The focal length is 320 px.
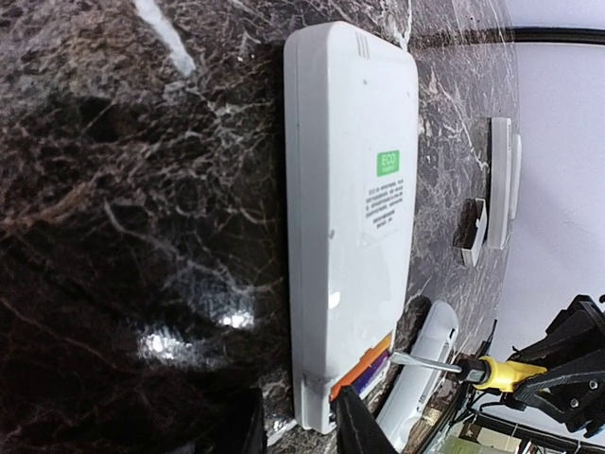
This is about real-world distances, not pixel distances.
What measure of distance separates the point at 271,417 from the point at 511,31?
782 mm

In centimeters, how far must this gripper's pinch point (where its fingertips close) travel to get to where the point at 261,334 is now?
2.6

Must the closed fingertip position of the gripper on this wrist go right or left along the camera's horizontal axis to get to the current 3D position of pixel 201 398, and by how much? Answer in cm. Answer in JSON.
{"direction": "left", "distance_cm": 2.8}

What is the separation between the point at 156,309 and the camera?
0.220 feet

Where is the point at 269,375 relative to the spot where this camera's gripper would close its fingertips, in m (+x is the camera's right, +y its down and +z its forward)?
(-0.010, -0.006, 0.005)

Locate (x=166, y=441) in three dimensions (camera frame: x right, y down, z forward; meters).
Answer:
(-0.035, 0.059, 0.072)

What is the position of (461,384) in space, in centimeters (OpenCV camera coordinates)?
(28.1, 26.2, 45.2)

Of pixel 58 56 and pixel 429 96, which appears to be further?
pixel 429 96

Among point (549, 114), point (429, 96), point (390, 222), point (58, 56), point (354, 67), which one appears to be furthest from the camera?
point (549, 114)

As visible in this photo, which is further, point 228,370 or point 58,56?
point 228,370

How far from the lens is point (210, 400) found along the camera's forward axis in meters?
0.08

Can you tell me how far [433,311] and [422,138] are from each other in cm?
11.0

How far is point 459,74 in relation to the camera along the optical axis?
199mm

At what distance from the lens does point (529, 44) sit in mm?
569

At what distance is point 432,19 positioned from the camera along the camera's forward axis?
0.16m

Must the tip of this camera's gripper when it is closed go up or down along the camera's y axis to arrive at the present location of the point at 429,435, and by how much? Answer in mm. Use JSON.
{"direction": "down", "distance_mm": 227}

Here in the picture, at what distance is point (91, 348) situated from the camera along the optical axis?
5.6cm

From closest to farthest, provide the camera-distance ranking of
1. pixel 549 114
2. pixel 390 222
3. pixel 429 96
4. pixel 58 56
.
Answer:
pixel 58 56 < pixel 390 222 < pixel 429 96 < pixel 549 114

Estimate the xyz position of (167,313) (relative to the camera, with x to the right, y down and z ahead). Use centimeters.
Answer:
(-2.9, 2.0, 6.9)

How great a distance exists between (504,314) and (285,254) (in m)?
0.81

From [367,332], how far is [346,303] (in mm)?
21

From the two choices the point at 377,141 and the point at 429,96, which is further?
the point at 429,96

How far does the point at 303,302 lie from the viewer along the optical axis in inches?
3.44

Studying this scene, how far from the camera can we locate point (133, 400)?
64mm

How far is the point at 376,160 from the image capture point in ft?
0.28

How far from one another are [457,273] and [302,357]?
207mm

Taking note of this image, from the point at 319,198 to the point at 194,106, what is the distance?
0.04 meters
